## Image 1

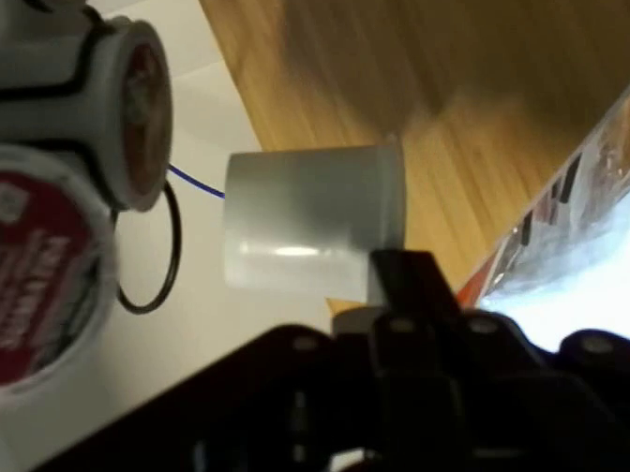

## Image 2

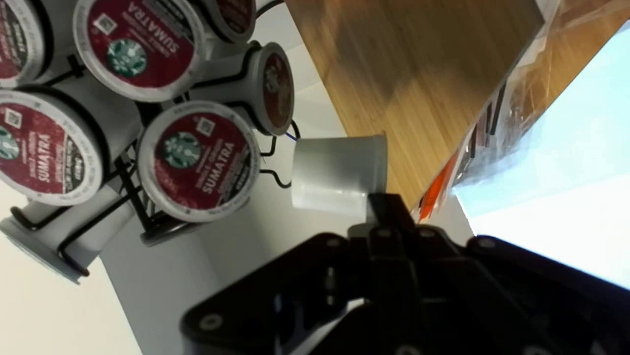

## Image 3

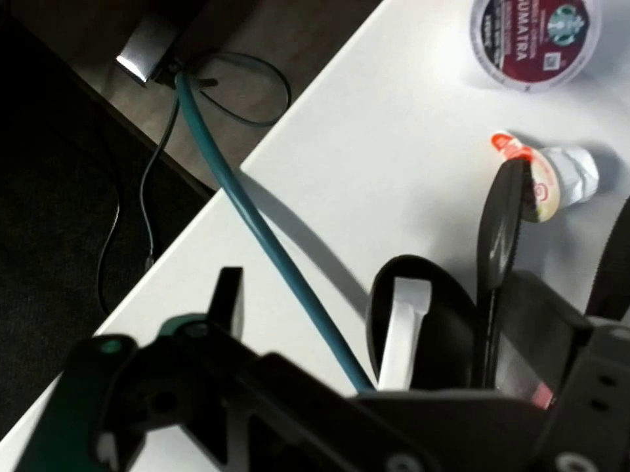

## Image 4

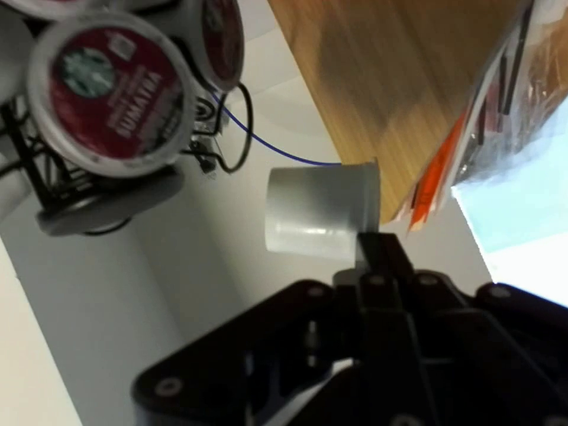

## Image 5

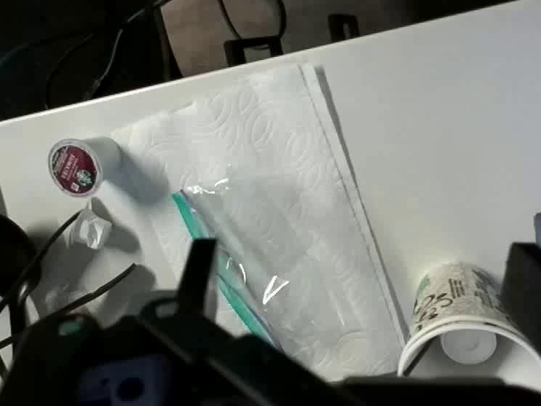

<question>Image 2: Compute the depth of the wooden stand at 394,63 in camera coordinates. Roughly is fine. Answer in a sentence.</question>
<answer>The z-distance from the camera to the wooden stand at 394,63 is 263mm.</answer>
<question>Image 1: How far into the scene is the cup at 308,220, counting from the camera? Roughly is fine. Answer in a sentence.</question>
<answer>Along the camera's viewing axis, the cup at 308,220 is 178mm out.</answer>
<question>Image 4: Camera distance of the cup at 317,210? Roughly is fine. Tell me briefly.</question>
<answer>The cup at 317,210 lies at roughly 177mm from the camera.</answer>
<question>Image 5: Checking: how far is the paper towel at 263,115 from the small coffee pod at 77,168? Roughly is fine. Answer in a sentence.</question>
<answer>The small coffee pod at 77,168 lies at a distance from the paper towel at 263,115 of about 157mm.</answer>
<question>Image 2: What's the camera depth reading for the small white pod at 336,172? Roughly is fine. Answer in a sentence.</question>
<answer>In camera coordinates, the small white pod at 336,172 has a depth of 177mm.</answer>
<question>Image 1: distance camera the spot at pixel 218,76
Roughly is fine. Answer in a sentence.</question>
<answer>The distance between the lens and the spot at pixel 218,76 is 892mm.</answer>
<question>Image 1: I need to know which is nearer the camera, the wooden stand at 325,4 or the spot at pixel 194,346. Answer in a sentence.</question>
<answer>Looking at the wooden stand at 325,4 and the spot at pixel 194,346, the camera sits closer to the wooden stand at 325,4.</answer>
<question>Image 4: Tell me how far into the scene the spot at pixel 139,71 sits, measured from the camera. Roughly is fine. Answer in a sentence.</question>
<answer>Seen from the camera, the spot at pixel 139,71 lies at a depth of 147mm.</answer>
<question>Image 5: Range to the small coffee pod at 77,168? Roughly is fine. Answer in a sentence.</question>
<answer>Seen from the camera, the small coffee pod at 77,168 lies at a depth of 431mm.</answer>
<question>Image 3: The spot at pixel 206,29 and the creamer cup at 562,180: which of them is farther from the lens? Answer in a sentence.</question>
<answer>Of the spot at pixel 206,29 and the creamer cup at 562,180, the one sitting further away is the spot at pixel 206,29.</answer>
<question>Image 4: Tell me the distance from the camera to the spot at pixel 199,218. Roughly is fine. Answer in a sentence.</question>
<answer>Along the camera's viewing axis, the spot at pixel 199,218 is 908mm out.</answer>
